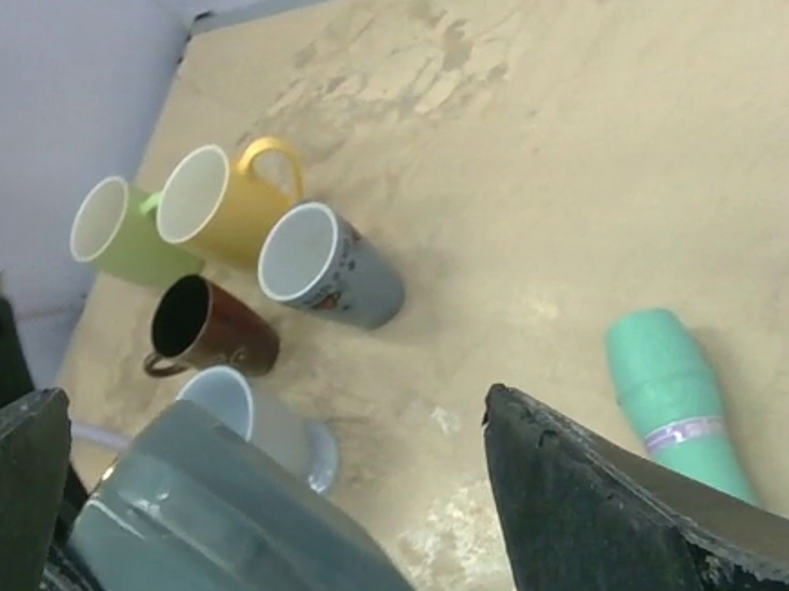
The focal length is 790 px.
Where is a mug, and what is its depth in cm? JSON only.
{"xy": [222, 206], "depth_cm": 57.0}
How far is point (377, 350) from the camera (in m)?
0.555
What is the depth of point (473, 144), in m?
0.560
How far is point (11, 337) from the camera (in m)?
0.252
